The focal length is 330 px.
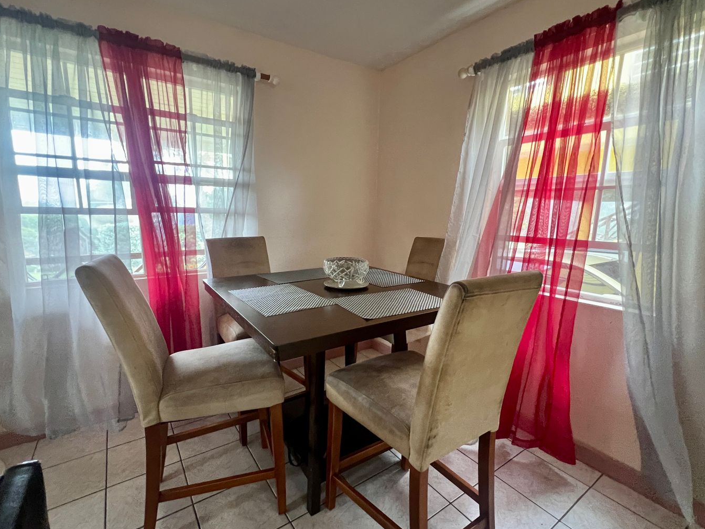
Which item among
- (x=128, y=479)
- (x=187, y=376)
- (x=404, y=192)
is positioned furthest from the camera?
(x=404, y=192)

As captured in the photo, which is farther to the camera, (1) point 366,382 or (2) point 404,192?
(2) point 404,192

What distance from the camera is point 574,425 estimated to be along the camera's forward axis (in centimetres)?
165

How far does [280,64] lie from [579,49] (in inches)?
69.5

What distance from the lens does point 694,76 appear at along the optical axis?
1.24m

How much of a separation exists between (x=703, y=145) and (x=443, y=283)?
44.4 inches

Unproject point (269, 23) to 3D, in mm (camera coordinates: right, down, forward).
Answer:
(-514, -1481, 2090)

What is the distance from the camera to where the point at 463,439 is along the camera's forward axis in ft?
3.31

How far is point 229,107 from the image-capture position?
2.07 meters

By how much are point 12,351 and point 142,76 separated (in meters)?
1.56

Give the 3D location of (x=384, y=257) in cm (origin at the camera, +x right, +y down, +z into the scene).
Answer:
(28, -5, 286)

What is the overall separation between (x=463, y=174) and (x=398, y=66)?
1.20 metres

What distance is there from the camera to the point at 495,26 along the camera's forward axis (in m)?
1.94

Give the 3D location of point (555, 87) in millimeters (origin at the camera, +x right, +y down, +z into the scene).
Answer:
(956, -831, 1582)

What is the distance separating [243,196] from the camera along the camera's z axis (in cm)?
218

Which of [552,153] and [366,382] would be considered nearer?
[366,382]

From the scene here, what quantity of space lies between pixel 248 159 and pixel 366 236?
3.91 feet

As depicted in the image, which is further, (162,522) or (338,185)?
(338,185)

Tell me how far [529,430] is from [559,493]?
301 millimetres

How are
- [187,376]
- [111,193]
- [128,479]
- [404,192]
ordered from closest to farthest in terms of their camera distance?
1. [187,376]
2. [128,479]
3. [111,193]
4. [404,192]

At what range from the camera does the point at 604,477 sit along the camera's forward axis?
1.52m

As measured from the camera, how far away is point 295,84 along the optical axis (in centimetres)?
240

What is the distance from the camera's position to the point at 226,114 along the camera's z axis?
206 cm
